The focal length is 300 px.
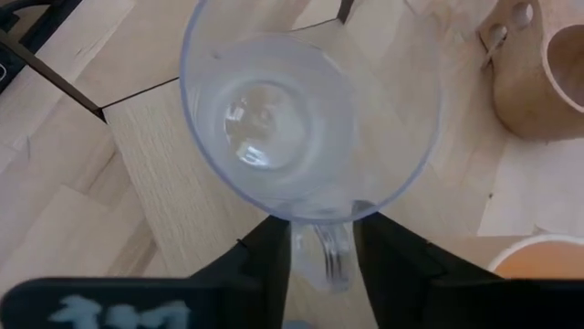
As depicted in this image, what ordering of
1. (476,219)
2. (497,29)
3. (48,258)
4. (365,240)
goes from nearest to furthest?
(365,240) < (48,258) < (476,219) < (497,29)

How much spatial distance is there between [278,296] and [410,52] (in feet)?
0.936

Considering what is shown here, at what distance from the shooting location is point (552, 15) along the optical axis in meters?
0.236

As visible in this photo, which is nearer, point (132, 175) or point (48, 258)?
point (132, 175)

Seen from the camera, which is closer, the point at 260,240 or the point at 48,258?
the point at 260,240

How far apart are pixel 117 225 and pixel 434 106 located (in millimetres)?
292

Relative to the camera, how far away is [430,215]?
206 mm

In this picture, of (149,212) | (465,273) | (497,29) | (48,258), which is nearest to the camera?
(465,273)

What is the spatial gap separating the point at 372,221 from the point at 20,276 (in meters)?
0.267

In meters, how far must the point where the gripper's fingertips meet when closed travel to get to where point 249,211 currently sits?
0.098

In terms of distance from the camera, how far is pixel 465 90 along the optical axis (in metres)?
0.286

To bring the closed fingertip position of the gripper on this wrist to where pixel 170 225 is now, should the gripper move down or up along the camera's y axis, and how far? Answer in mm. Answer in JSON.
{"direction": "down", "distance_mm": 20}

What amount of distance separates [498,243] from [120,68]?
0.303 m

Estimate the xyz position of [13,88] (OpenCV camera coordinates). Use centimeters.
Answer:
(-24.0, -6.6, 25.0)

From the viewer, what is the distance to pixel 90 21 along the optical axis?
0.889 feet

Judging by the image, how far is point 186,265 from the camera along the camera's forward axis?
0.187 metres

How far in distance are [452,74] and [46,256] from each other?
1.262ft

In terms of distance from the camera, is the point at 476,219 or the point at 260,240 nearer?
the point at 260,240

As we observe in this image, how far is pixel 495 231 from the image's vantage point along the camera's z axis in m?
0.255

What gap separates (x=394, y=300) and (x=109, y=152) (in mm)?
251

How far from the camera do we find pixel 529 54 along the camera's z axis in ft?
0.781

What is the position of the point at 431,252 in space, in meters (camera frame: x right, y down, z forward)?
(0.032, 0.020, 0.067)

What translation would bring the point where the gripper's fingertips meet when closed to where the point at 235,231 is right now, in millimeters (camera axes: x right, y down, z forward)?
(-48, 25, 85)

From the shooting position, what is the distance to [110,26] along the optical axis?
27.2cm

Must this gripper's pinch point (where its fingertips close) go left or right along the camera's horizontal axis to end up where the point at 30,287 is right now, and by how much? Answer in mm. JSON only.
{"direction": "left", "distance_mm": 42}

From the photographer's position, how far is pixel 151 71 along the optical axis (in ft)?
0.866

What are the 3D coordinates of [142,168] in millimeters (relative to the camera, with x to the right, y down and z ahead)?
(-102, 2, 200)
